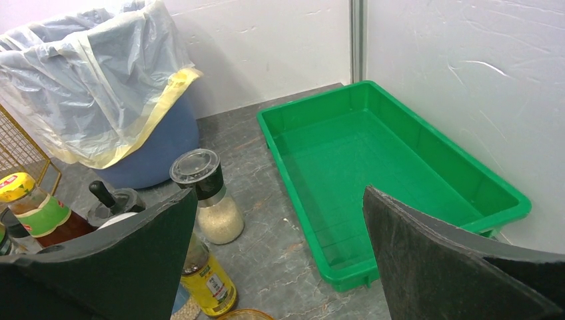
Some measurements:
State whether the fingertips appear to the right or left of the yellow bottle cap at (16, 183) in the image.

right

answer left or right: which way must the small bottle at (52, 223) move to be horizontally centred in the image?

right

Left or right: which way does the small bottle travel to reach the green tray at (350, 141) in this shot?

right

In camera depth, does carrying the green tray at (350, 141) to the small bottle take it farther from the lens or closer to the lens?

closer

